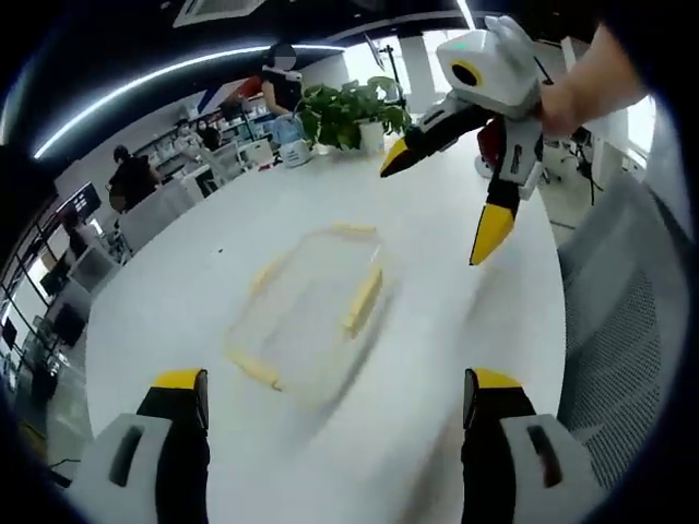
Depth check: is the potted plant seen at (350, 110) in front of the spot at pixel (506, 154) from the camera's point of view? -> Nope.
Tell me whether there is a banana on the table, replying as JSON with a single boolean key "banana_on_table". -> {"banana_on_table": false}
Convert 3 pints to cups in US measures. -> Three US pints equal 6 cups.
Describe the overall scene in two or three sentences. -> A wide-angle view shows a white table in a bright, open office, with a clear container with yellow edge pieces on it and a leafy green plant toward the back. A hand at the upper right holds a gripper device with yellow-tipped fingers, and the camera's own gripper fingers appear at the bottom. People and workstations are visible in the background.
How far does the potted plant seen at (350, 110) sit from the round white table seen at (164, 296)? (in millimeters) -> 696mm.
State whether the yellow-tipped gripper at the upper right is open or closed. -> Open
